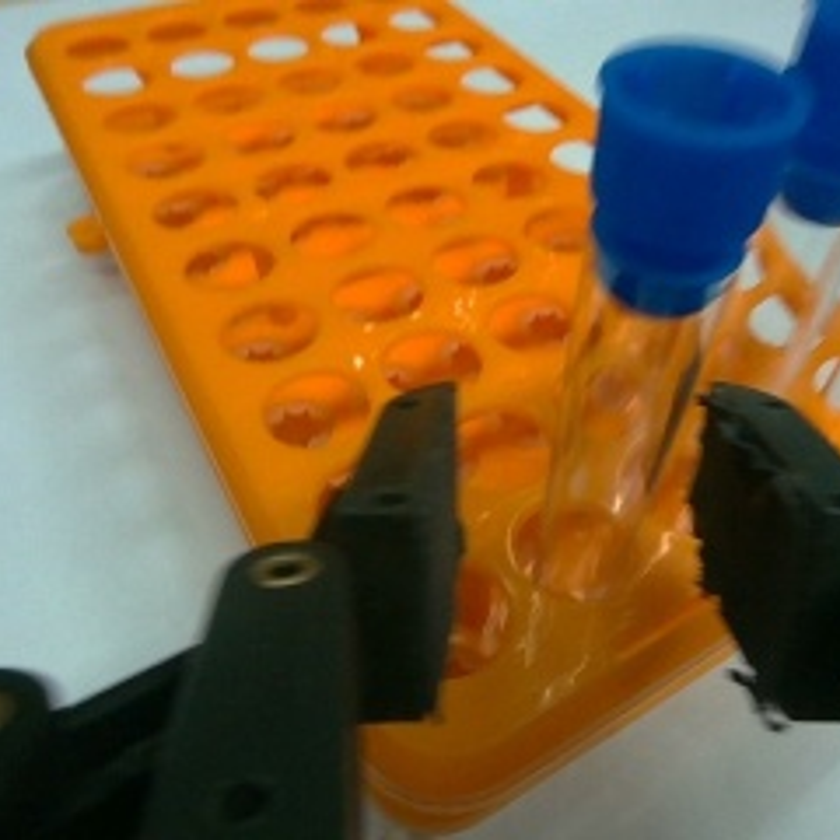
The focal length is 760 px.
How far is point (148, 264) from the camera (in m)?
0.15
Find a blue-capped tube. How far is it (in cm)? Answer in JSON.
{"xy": [705, 194], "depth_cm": 5.8}
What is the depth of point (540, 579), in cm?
11.3
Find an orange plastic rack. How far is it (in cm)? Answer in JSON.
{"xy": [334, 152], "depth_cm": 18.6}
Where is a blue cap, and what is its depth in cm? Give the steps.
Location: (719, 96)
Endpoints: (619, 299), (721, 49)
Size in pixels = √((721 - 619)² + (299 - 49)²) = 270 px
Real size ≈ 2.2 cm
Distance from the camera = focal length · real size / size in pixels = 760 · 2.2 / 270 = 6.2 cm
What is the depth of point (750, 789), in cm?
14.1
